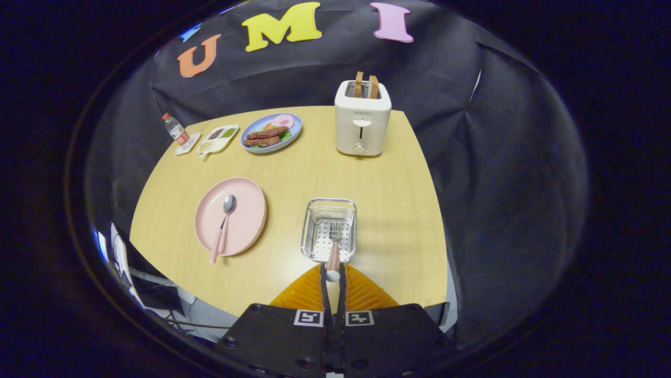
The pink plate at (234,218) lies at roughly 332 millimetres from the camera.
From the look of it, the divided condiment dish at (217,139) is 468 millimetres from the camera.
Relative to the camera, the white toaster at (363,117) sits at a depth of 318 millimetres.
The pink plate at (234,218) and point (322,75) are 680 millimetres apart.
The depth of point (438,97) is 553 millimetres.
Of point (412,217) and point (274,151), the one nearer the lens is point (412,217).
Along the camera's viewing axis, point (394,170) is 404 millimetres out.
